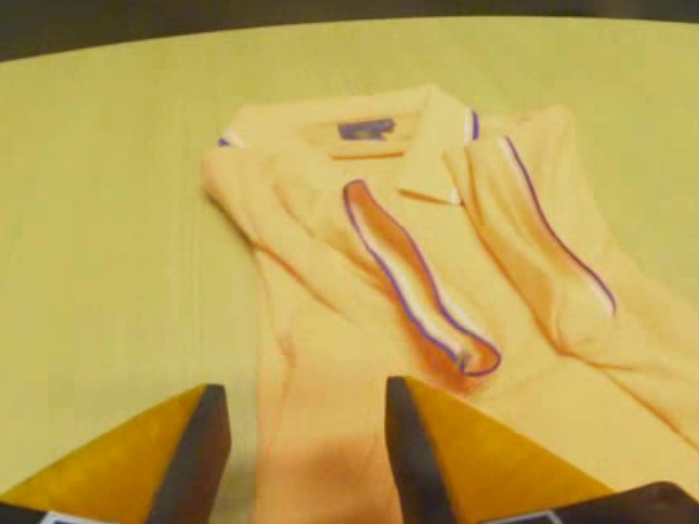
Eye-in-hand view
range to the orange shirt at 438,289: 23 centimeters.
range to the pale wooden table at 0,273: 24 centimeters.
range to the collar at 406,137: 32 centimeters.
